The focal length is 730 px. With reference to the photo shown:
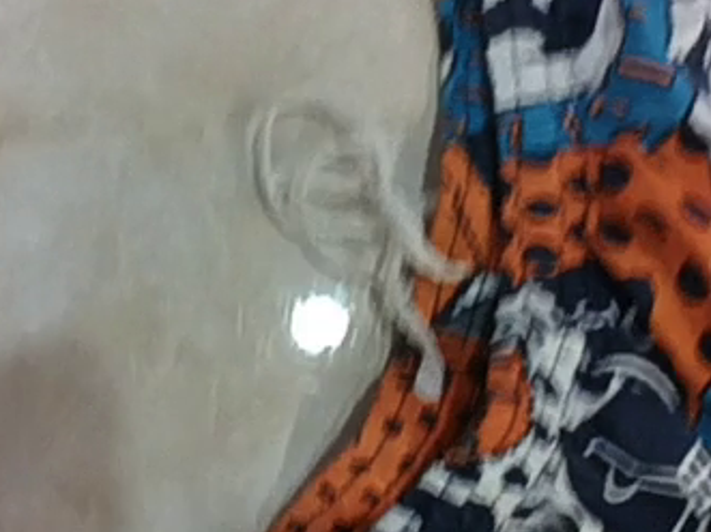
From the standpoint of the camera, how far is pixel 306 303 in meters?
0.211

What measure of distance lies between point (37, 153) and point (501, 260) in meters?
0.140

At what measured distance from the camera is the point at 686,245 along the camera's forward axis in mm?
188

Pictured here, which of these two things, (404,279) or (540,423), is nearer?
(540,423)

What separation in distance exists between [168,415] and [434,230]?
0.307 ft

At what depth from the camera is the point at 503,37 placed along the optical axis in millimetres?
217

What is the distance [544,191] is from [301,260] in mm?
74

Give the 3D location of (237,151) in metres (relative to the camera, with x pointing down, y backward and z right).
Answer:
(-0.034, -0.214, -0.035)

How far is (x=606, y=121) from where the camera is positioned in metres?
0.205

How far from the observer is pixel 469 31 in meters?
0.227

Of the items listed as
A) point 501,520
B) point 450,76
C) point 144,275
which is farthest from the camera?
point 450,76

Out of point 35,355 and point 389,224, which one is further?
point 389,224

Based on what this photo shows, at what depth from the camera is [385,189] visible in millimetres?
221

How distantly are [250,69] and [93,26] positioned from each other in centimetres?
5.2

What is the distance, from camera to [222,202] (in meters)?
0.211

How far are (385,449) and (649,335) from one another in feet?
0.265

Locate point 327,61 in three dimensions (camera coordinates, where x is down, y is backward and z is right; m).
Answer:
(-0.065, -0.224, -0.008)

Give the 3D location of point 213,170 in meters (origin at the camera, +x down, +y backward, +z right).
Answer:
(-0.028, -0.211, -0.042)

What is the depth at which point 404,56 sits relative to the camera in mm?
230

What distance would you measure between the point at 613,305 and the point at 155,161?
139 mm

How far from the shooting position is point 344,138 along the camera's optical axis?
0.221 m

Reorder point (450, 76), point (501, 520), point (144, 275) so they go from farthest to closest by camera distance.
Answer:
point (450, 76) → point (144, 275) → point (501, 520)
